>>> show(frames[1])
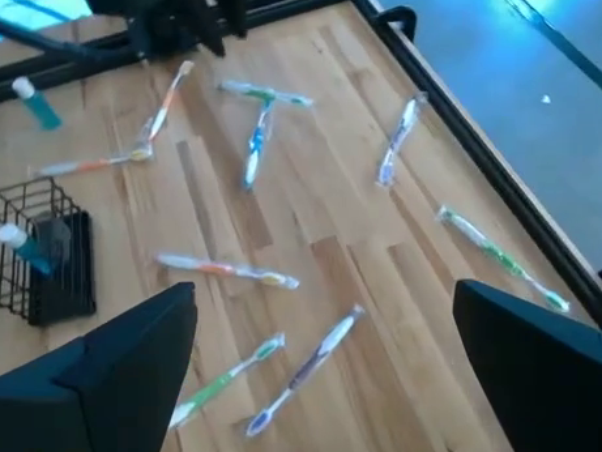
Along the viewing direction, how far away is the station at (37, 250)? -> ~511 millimetres
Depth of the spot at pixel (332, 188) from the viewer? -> ~615 millimetres
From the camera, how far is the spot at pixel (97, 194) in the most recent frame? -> ~630 millimetres
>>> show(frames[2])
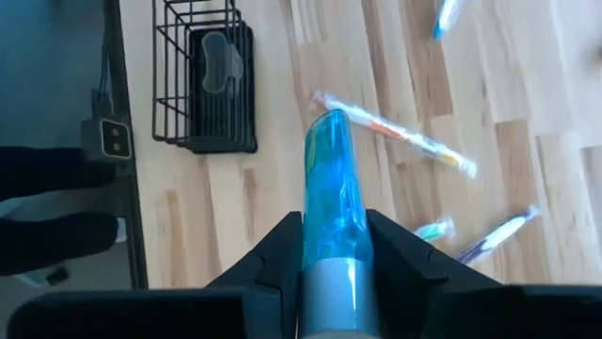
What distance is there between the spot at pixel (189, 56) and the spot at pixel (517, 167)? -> ~425 millimetres
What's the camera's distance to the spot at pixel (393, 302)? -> ~74 millimetres
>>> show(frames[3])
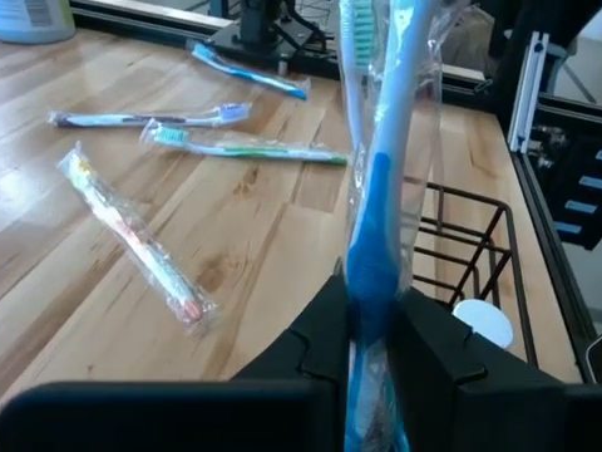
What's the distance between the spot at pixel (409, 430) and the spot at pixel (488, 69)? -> ~632 millimetres
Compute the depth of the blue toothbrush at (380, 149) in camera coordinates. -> ~82 millimetres
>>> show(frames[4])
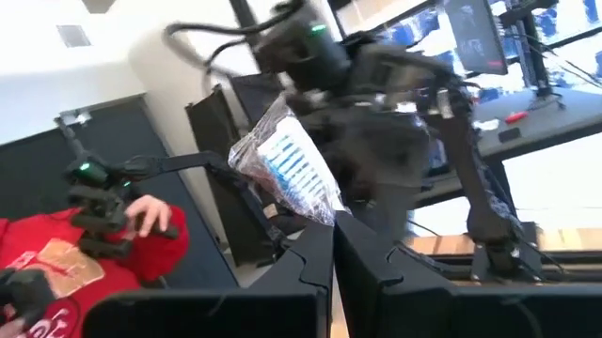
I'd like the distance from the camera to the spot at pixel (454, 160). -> ~552 millimetres
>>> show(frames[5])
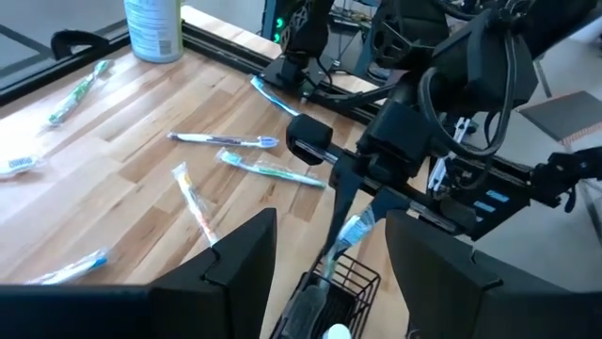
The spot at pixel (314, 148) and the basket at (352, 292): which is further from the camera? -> the basket at (352, 292)
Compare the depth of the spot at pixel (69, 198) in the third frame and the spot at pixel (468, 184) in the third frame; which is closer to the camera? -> the spot at pixel (69, 198) in the third frame
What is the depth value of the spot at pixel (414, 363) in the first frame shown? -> ~492 millimetres
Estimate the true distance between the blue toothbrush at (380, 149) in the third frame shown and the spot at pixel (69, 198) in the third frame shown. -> ~323 millimetres
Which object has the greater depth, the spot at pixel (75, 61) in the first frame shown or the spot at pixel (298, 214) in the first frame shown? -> the spot at pixel (75, 61) in the first frame shown
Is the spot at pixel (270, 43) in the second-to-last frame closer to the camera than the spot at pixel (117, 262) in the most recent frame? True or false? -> true
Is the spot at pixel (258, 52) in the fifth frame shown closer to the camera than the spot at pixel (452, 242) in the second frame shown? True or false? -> false
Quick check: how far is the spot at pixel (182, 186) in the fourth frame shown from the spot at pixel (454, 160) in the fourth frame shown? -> ~2134 millimetres
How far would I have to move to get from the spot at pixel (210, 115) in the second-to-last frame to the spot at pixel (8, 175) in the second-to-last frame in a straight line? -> ~1765 millimetres
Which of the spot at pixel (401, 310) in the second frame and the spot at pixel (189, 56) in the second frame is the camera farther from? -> the spot at pixel (189, 56) in the second frame
